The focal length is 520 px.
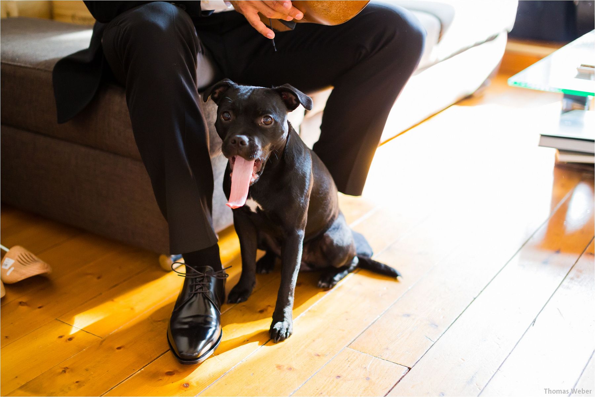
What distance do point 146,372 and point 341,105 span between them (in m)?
0.96

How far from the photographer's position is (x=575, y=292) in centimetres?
157

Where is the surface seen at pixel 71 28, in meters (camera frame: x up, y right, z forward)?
(0.73, -0.97, 2.25)

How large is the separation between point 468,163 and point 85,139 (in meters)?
1.80

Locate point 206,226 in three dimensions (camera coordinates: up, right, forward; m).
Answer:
(-0.07, -0.24, 1.37)

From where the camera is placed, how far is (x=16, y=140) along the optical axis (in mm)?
1822

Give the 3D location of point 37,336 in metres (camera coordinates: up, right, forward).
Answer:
(-0.35, -0.67, 1.34)

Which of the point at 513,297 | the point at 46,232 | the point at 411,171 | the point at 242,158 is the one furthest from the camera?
the point at 411,171

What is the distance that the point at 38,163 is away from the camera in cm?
180

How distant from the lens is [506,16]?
10.5ft

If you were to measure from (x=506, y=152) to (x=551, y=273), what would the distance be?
122cm

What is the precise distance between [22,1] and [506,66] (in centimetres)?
299

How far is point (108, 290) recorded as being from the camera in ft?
5.10

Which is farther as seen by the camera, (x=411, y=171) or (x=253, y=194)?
(x=411, y=171)

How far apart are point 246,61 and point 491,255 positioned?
3.40 feet

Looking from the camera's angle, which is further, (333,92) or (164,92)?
(333,92)

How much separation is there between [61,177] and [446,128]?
2133mm

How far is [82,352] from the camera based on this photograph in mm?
1290

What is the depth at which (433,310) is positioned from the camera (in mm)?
1486

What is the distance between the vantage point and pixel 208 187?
1423mm

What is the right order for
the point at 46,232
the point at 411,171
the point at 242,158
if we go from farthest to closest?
the point at 411,171 → the point at 46,232 → the point at 242,158

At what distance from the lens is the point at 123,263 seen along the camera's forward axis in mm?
1698

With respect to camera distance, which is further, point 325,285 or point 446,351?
point 325,285
